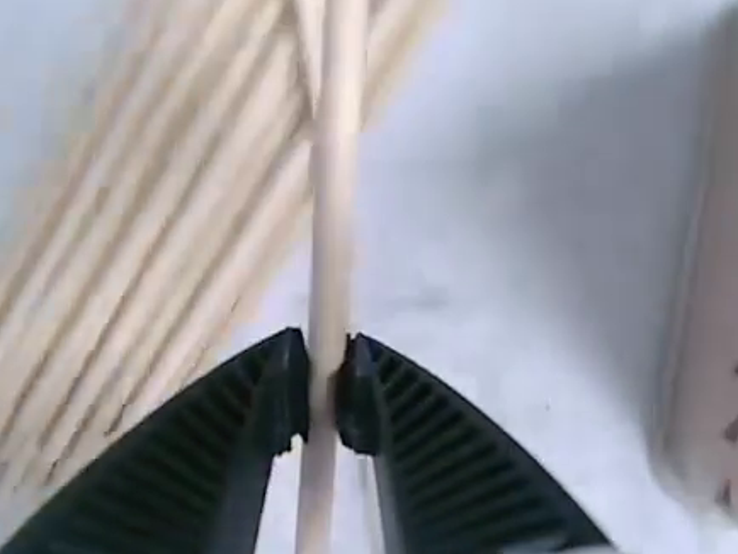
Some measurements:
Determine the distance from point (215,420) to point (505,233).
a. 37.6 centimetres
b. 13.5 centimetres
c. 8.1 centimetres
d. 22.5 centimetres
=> b. 13.5 centimetres
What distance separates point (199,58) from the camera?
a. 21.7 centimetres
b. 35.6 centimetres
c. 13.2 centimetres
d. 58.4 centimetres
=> a. 21.7 centimetres
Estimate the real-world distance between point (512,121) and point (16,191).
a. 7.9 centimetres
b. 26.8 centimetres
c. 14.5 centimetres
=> c. 14.5 centimetres
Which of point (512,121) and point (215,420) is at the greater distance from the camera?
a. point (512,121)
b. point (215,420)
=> a. point (512,121)
